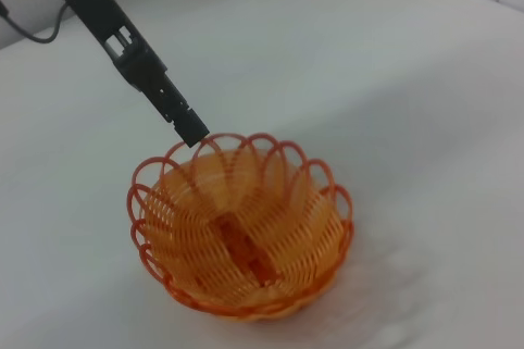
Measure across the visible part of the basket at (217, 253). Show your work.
True span ≈ 16.6 cm
Edges: (131, 233), (352, 221)
Span in pixels = √((352 - 131)² + (233 - 221)²) = 221 px
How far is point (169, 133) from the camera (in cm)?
60.8
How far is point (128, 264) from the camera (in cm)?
49.0
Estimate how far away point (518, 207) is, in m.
0.423
